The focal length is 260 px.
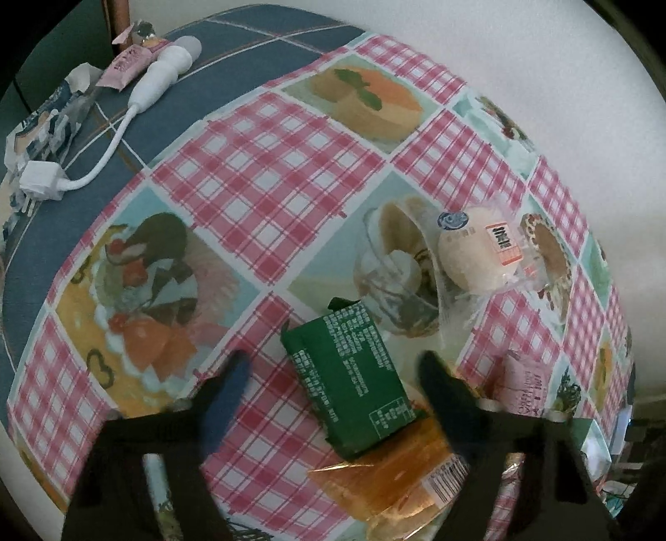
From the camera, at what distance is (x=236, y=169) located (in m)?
0.146

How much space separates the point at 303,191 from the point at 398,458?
15.8cm

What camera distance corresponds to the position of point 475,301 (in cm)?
16.0

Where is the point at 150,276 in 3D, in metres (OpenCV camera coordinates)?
(-0.105, -0.005, 0.121)

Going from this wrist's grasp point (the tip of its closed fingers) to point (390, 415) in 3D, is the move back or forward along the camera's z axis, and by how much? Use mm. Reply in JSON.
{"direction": "back", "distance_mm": 23}

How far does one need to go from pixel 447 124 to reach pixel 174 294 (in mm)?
268

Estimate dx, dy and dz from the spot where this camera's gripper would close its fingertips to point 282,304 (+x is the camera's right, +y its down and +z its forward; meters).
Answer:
(-0.026, -0.025, 0.004)

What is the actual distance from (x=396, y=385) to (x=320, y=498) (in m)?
0.087

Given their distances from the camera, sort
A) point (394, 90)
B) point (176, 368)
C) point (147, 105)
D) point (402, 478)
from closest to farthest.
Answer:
point (402, 478) < point (176, 368) < point (147, 105) < point (394, 90)

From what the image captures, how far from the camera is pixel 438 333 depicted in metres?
0.150

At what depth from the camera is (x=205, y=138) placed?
5.77 inches

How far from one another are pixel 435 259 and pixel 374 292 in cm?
4.0

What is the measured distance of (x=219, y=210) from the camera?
138 millimetres

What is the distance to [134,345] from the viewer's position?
0.111 m

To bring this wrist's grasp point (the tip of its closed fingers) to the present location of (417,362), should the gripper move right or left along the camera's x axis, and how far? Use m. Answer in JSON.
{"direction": "right", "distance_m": 0.051}

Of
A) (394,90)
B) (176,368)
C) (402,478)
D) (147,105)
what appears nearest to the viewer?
(402,478)

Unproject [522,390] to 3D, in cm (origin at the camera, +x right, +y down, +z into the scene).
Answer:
(12.3, 6.7, 12.1)

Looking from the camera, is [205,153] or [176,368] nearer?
[176,368]

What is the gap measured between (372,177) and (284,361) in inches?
5.19

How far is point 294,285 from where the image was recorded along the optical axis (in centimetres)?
13.8

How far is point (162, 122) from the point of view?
14.3cm

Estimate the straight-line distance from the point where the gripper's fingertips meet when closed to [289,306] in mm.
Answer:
33

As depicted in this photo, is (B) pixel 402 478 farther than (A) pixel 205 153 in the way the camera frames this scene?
No

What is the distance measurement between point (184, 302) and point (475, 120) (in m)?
0.309

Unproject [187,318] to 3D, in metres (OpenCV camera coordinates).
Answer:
(-0.078, 0.018, 0.122)

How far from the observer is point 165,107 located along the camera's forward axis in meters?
0.146
